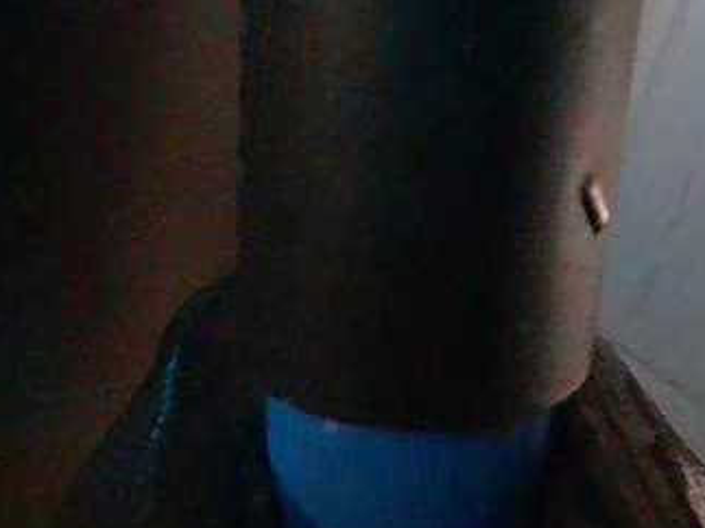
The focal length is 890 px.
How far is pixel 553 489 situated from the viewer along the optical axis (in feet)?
0.221

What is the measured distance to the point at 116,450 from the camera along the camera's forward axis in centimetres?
6.4

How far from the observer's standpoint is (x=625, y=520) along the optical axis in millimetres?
62

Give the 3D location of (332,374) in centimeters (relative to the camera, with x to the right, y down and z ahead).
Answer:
(-0.1, 0.7, 5.9)

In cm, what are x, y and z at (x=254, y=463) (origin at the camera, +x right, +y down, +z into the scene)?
(-0.7, 1.5, 6.4)

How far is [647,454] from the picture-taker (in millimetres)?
65

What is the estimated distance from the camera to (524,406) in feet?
0.201

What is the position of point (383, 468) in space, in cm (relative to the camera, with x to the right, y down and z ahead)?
(0.2, 1.4, 6.0)

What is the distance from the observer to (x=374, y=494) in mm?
61

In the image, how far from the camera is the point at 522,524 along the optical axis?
2.60 inches

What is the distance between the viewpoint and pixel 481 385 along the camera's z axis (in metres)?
0.059

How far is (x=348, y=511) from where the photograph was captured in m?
0.061
